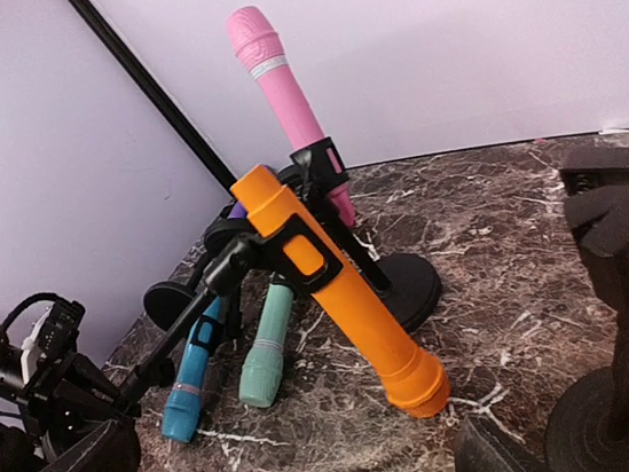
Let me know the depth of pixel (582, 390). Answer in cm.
22.5 centimetres

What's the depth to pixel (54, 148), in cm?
68.7 centimetres

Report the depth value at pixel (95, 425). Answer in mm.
288 millimetres

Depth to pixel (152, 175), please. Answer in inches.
33.7 inches

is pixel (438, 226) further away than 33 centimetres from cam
yes

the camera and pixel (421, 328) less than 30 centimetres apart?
no

